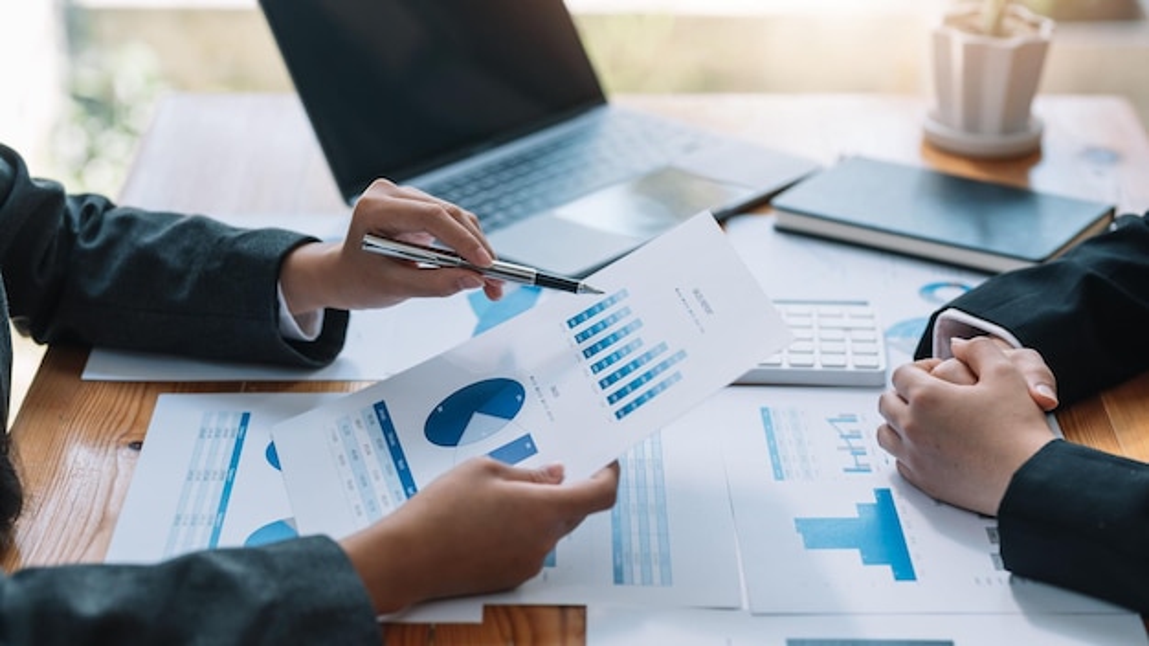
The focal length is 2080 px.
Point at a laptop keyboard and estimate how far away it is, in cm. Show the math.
Pixel: (564, 169)
Edges: (428, 191), (703, 133)
Size in the image = √((703 − 428)² + (191 − 133)²) = 281 px
Real size ≈ 19.8 cm
Distance from the camera = focal length × real size / size in the image = 2080 × 19.8 / 281 = 146.6 cm
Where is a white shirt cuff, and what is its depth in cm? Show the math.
Pixel: (964, 331)
Edges: (935, 331), (1012, 333)
Size in the image = √((1012 − 935)² + (333 − 331)²) = 77 px
Real size ≈ 4.5 cm
Distance from the camera = focal length × real size / size in the image = 2080 × 4.5 / 77 = 121.6 cm
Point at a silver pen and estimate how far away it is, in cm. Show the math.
Pixel: (485, 270)
Edges: (364, 243), (601, 290)
Size in the image = √((601 − 364)² + (290 − 243)²) = 242 px
Real size ≈ 13.7 cm
Distance from the camera = focal length × real size / size in the image = 2080 × 13.7 / 242 = 117.8 cm
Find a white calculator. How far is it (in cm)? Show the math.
Pixel: (826, 345)
Edges: (735, 382), (883, 336)
Size in the image = √((883 − 735)² + (382 − 336)²) = 155 px
Real size ≈ 9.2 cm
Distance from the camera = focal length × real size / size in the image = 2080 × 9.2 / 155 = 123.5 cm
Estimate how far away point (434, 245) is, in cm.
120.6
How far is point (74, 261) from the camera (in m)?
1.27
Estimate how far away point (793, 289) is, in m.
1.32
